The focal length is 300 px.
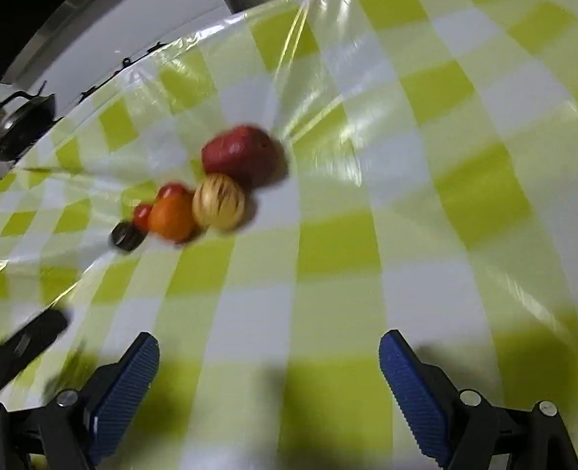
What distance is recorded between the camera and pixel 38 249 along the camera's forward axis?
0.966 feet

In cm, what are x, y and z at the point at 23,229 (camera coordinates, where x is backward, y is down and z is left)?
(-31.6, -1.6, 37.9)

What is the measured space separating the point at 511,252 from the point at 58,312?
0.260 meters

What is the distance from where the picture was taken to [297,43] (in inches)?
9.89

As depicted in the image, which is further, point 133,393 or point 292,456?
point 292,456

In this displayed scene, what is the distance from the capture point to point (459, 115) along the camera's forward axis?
181 millimetres

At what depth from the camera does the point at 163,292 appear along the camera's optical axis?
0.238 metres

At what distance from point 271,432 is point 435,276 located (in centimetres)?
12.6

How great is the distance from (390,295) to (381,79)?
0.186 metres

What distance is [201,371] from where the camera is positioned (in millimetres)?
171

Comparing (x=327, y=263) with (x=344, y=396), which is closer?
(x=344, y=396)

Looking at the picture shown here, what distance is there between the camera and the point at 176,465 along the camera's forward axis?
0.128 meters

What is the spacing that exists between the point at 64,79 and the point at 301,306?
123.6 cm

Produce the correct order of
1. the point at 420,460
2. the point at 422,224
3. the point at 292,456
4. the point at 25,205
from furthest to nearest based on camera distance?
the point at 25,205 > the point at 422,224 > the point at 292,456 > the point at 420,460

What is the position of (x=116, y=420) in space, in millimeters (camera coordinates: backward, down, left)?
(-62, 50, 47)

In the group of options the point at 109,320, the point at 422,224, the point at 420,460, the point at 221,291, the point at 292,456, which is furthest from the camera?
the point at 109,320

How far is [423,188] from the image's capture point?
0.193 metres

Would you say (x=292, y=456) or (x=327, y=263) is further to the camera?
(x=327, y=263)

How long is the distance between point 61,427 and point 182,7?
3.347 feet

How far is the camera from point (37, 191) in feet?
1.195

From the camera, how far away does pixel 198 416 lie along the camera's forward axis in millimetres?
149

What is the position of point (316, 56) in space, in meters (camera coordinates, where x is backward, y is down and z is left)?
(-0.252, -0.168, -0.028)

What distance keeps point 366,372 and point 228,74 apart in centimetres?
28.5
